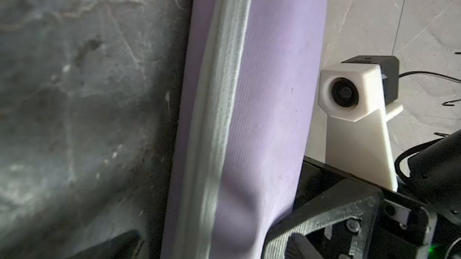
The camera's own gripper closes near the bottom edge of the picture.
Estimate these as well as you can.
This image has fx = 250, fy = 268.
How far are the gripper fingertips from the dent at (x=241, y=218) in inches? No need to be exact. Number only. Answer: 1
